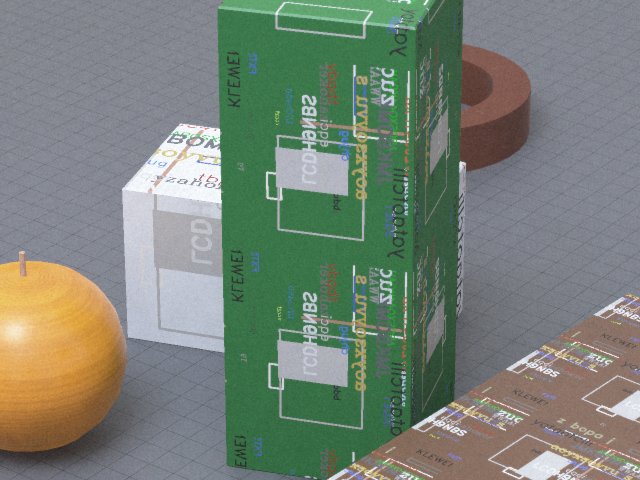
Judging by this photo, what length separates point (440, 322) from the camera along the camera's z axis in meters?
1.117

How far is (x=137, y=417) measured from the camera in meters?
1.153

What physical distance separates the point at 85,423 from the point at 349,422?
0.347 ft

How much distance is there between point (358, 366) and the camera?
1.080m

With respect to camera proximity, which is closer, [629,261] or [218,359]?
[218,359]

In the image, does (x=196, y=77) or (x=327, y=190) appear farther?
(x=196, y=77)

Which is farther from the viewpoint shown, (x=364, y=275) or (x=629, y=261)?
(x=629, y=261)

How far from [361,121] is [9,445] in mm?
200

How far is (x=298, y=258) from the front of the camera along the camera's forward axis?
1.066 meters

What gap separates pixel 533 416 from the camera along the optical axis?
1038 mm

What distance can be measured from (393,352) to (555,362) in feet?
0.204

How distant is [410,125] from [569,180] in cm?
33.6

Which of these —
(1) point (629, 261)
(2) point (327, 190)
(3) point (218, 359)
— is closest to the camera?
(2) point (327, 190)

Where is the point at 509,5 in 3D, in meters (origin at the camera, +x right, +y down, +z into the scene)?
(0.105, -0.130, 1.550)

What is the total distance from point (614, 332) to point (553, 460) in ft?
0.329

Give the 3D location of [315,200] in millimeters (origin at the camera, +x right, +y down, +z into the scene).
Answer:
(-2, -15, 1053)

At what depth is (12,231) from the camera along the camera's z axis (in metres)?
1.305

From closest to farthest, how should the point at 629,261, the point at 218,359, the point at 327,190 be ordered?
1. the point at 327,190
2. the point at 218,359
3. the point at 629,261

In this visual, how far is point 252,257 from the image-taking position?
3.516 ft

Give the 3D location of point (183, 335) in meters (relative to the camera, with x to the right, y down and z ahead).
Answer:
(-0.059, 0.041, 1.203)

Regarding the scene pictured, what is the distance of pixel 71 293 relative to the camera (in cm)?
110.4

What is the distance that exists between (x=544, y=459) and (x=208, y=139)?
27.7 centimetres

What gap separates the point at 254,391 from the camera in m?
1.099
